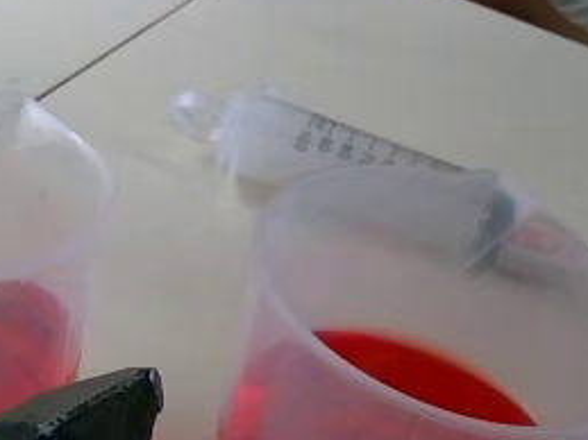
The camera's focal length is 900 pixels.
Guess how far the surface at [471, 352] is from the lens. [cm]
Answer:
23 centimeters
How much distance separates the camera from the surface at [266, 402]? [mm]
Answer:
175 millimeters
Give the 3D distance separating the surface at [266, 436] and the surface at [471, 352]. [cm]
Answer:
8 centimeters
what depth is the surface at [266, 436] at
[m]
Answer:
0.18 meters
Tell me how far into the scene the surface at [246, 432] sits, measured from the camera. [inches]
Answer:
7 inches
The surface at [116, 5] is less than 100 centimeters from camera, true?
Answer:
Yep
